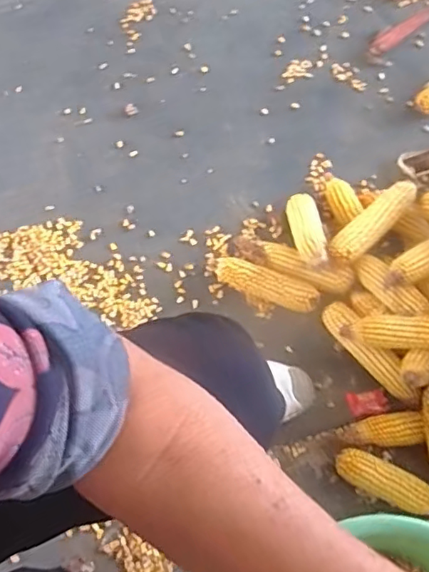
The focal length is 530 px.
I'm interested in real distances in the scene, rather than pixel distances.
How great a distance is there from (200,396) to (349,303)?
0.571 metres

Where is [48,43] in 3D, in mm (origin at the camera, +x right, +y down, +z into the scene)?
(-335, -489, 1071)

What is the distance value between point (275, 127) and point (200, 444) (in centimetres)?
80.3

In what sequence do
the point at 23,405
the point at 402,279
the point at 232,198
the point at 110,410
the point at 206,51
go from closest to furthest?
the point at 23,405, the point at 110,410, the point at 402,279, the point at 232,198, the point at 206,51

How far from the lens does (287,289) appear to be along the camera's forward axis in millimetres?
818

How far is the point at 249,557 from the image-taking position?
0.852 feet

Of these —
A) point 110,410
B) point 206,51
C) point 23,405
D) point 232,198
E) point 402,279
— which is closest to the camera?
point 23,405

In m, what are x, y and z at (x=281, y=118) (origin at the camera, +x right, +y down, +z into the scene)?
(0.125, -0.311, 0.979)

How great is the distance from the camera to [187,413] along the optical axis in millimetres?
281

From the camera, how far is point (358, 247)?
2.600 ft

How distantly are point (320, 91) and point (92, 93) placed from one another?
1.424ft

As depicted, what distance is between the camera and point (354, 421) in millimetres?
773

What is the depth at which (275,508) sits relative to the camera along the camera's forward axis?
0.862 feet

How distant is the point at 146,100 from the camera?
3.314 ft

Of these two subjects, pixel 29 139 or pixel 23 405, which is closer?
pixel 23 405

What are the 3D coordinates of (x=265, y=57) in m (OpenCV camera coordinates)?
(0.099, -0.445, 1.029)

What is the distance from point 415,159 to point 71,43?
0.704m

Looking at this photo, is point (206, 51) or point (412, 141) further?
point (206, 51)

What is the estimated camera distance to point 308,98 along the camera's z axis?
3.253ft

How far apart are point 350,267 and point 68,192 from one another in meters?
0.503

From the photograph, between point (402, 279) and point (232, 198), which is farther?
point (232, 198)

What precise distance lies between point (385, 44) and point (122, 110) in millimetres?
524

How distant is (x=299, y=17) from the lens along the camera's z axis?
106.3 centimetres
